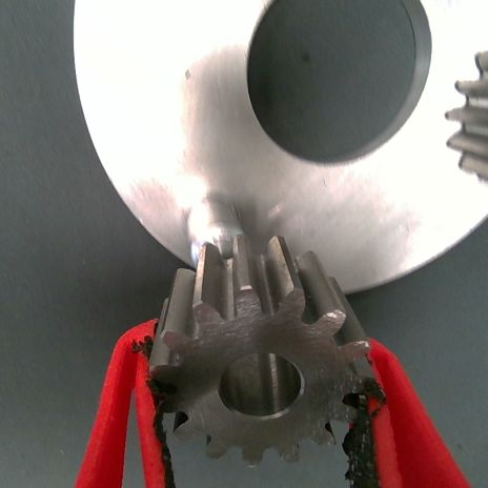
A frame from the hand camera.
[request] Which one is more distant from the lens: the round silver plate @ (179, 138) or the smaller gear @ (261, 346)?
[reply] That's the round silver plate.
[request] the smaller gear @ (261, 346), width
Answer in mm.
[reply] About 35 mm, judging by the image.
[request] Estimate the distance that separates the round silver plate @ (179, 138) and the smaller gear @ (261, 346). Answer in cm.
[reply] Close to 6.5 cm.
